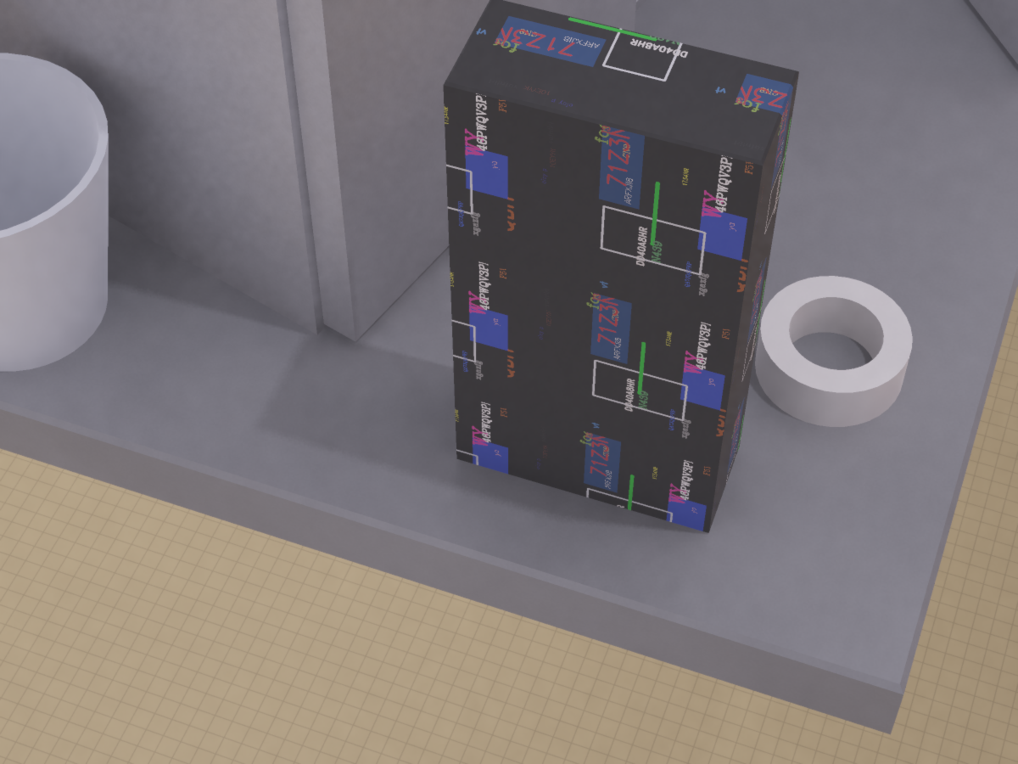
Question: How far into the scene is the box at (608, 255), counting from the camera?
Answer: 54.3 centimeters

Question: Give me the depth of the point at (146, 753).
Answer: 154.7 centimeters

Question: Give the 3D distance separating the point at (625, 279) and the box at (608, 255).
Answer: 1.0 centimeters

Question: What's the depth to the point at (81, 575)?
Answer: 165.0 centimeters

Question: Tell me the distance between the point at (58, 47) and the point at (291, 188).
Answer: 10.1 centimeters

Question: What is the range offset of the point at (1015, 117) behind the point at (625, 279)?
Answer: 20.0 centimeters

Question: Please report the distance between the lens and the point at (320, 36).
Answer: 56.6 centimeters

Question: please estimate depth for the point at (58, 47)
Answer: 65.5 centimeters

